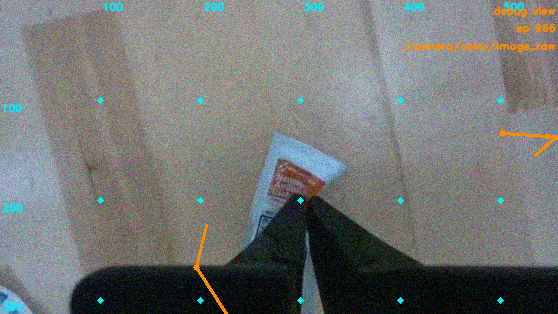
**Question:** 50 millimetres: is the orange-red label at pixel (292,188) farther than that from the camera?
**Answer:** Yep

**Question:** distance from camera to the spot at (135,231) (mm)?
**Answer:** 102 millimetres

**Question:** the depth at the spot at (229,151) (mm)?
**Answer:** 101 millimetres

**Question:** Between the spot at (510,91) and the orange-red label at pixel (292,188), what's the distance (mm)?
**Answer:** 84 millimetres

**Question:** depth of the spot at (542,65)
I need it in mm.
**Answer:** 99 millimetres

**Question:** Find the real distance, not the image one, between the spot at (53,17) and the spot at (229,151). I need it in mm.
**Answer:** 78 millimetres

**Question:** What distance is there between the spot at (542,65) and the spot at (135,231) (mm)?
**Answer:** 156 millimetres

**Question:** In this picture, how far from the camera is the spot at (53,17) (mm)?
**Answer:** 99 millimetres

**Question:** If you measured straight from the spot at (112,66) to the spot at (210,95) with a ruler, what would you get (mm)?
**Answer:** 36 millimetres

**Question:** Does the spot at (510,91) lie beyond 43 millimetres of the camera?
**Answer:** Yep

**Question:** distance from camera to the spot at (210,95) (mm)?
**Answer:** 100 millimetres

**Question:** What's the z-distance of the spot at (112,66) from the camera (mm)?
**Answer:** 100 millimetres

